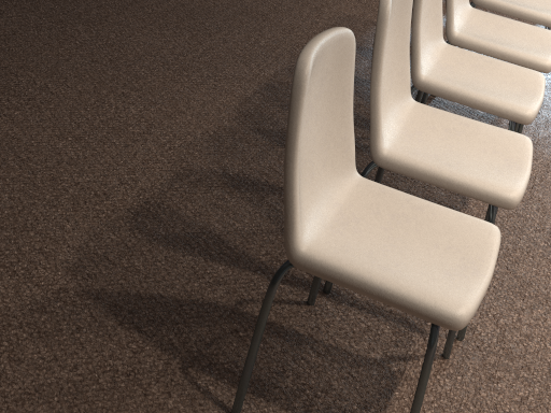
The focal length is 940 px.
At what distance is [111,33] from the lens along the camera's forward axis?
421 cm

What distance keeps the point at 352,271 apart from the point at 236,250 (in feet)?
2.89

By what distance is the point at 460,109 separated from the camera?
4194 mm

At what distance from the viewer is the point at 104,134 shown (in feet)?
11.3

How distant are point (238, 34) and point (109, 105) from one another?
3.42ft

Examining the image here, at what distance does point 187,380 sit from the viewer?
248 centimetres

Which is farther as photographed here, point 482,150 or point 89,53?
point 89,53

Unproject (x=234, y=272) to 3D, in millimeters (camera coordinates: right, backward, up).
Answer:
(-118, -2882, -188)

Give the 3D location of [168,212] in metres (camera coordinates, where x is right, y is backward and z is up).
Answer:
(-0.34, -3.09, -0.01)

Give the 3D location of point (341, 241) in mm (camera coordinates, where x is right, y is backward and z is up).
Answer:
(157, -2264, -81)

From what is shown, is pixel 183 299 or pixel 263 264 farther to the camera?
pixel 263 264

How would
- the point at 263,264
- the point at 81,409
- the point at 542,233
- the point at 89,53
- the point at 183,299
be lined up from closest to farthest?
the point at 81,409, the point at 183,299, the point at 263,264, the point at 542,233, the point at 89,53

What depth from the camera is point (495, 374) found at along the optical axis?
2.69 metres

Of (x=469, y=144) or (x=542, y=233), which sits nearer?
(x=469, y=144)

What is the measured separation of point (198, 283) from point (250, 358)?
0.54 metres

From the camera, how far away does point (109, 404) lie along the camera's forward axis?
2.37 meters

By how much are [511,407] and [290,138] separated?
104cm

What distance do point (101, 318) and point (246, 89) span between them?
5.21 feet

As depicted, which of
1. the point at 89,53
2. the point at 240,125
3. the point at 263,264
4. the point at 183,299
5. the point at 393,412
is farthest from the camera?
the point at 89,53

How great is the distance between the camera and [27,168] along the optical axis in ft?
10.4

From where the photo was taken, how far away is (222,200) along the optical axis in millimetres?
3204

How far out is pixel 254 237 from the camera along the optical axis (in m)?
3.06

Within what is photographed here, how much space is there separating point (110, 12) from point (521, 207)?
2.12 m
